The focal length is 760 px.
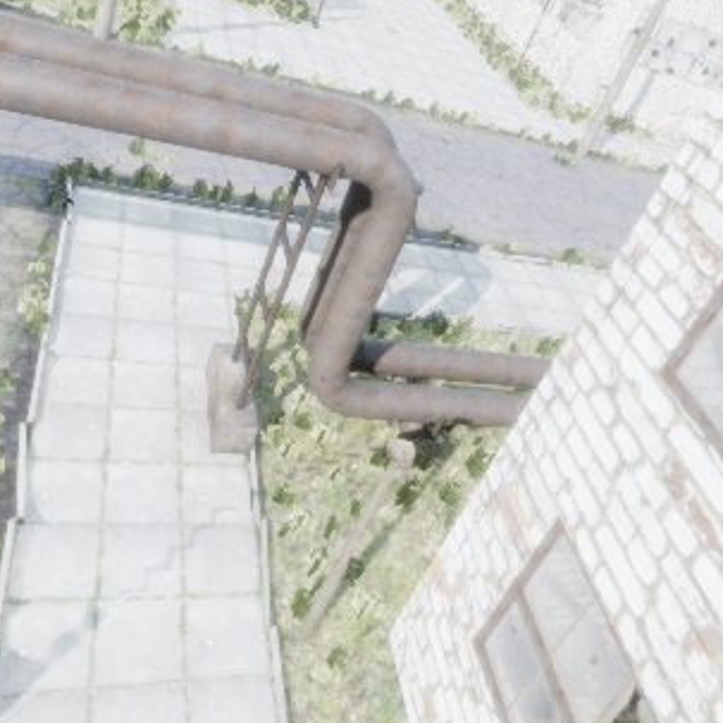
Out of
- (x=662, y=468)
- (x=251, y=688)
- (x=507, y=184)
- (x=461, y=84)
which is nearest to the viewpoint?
(x=662, y=468)

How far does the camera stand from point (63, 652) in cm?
938

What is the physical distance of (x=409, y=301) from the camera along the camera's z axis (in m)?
16.7

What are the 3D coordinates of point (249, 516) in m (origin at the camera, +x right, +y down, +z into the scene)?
(-1.52, 2.02, 11.42)

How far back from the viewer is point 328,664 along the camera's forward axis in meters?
10.3

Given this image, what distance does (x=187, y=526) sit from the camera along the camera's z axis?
11.0 meters

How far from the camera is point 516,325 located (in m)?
17.5

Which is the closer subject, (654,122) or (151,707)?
(151,707)

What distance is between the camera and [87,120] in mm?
7941

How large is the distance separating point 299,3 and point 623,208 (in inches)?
608

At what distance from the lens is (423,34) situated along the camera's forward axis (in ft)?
111

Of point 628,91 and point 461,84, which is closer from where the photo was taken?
point 461,84

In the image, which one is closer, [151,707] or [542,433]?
[542,433]

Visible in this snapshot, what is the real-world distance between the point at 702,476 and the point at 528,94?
93.8 feet

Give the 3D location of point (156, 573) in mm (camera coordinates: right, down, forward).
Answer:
(-2506, 2482, 10377)

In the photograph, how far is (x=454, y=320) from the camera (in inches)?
649

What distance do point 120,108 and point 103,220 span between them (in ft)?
25.1

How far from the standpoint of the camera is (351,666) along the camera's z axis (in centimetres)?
1039

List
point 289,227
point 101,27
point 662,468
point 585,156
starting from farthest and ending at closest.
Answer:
point 585,156
point 101,27
point 289,227
point 662,468

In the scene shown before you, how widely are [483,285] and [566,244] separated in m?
4.76

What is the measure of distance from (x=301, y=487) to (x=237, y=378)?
76.5 inches

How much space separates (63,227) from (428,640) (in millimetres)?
9671

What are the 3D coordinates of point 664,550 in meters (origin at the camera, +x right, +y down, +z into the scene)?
(2.43, 1.43, 6.39)
